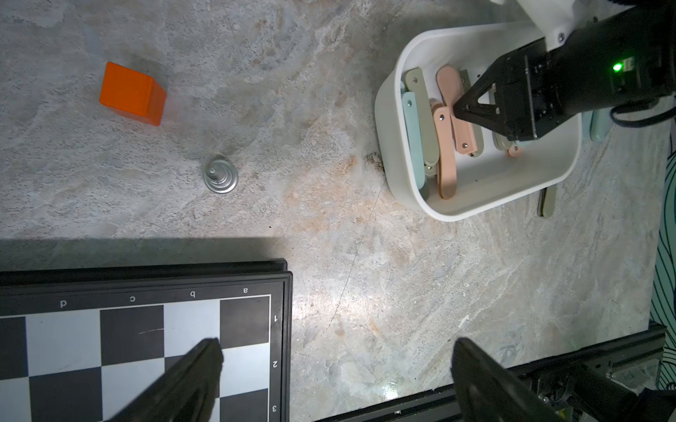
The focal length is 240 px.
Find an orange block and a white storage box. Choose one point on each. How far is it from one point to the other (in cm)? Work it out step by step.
Orange block: pixel (132, 94), depth ≈ 17.2 cm
White storage box: pixel (496, 179), depth ≈ 31.2 cm
Offset in the image plane ≈ 36.3 cm
Depth offset = 31.2 − 17.2 = 14.0 cm
Straight-line distance = √(offset in the image plane² + depth offset²) = √(36.3² + 14.0²) = 38.9 cm
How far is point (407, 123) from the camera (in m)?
0.248
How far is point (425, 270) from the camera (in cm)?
30.2
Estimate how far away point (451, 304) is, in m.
0.319
